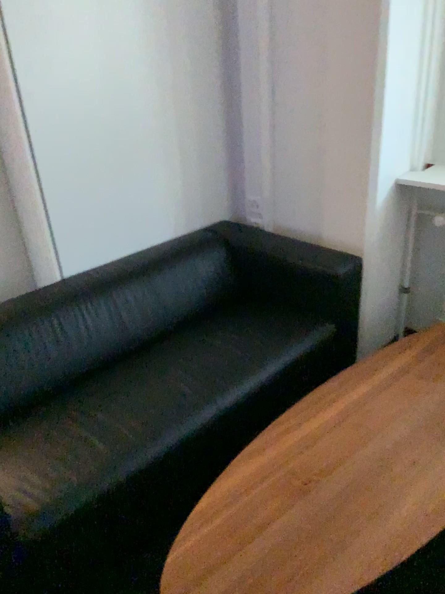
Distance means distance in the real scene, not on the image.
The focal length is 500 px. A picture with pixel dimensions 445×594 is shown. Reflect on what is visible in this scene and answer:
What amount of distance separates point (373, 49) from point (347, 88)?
179 millimetres

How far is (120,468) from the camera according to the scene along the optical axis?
145 cm

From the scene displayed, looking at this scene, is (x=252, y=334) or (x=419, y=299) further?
(x=419, y=299)

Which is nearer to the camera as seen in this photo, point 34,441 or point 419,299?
point 34,441

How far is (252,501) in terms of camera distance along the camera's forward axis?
4.35ft

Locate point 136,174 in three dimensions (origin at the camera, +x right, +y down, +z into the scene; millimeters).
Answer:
(-376, -516, 2203)

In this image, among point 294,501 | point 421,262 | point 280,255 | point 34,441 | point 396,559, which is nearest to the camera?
point 396,559

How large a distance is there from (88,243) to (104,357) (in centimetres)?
51

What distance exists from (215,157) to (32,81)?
979 mm

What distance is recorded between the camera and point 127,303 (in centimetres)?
204

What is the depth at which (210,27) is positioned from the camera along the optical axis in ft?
7.41

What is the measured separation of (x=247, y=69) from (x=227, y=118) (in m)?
0.25

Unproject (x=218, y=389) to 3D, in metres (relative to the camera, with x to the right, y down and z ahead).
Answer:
(-0.01, 0.35, 1.74)

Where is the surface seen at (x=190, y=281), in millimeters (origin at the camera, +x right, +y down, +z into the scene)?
(-142, -44, 2238)

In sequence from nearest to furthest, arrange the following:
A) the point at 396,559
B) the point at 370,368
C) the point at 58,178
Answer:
the point at 396,559
the point at 370,368
the point at 58,178

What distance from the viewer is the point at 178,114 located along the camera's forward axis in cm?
227

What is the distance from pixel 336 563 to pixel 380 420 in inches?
20.8

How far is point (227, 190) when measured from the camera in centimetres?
266

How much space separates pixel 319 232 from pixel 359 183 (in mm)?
359

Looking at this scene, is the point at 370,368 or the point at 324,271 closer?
the point at 370,368

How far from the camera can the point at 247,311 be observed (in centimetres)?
226

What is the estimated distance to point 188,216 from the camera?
249 centimetres

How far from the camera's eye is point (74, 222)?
6.79 feet
